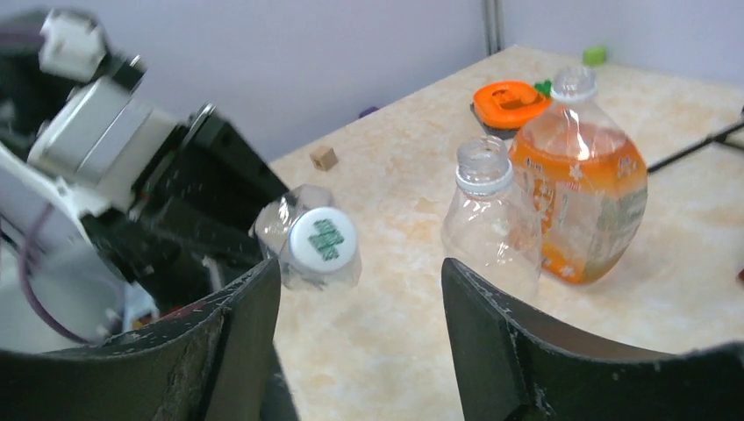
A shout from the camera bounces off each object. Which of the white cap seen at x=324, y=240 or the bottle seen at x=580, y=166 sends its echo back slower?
the bottle

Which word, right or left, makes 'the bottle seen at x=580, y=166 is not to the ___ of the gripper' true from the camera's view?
left

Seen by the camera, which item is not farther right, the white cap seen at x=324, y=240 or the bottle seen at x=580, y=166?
the white cap

